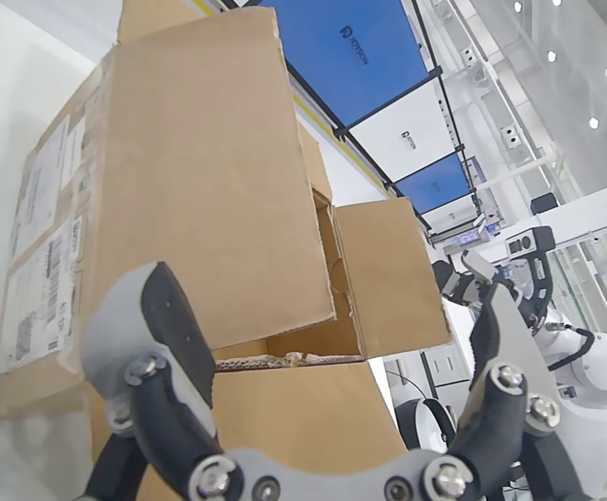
Which is the more distant of the spot at pixel (598, 222) and the spot at pixel (321, 450)? That's the spot at pixel (598, 222).
Tell me how far into the scene the white shipping labels at pixel (37, 301) sits, measured from the camera. Close to 0.7 ft.
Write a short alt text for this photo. A robot gripper's two fingers in front of an open cardboard box, with blue and white panels and robotic equipment in the background.
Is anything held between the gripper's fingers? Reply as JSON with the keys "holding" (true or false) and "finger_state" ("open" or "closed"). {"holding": false, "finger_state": "open"}
How far away from the viewer does the spot at pixel (311, 71) sit? Somewhere near 8.7 ft.
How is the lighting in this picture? The scene is brightly lit, with small ceiling lights visible at the upper right.
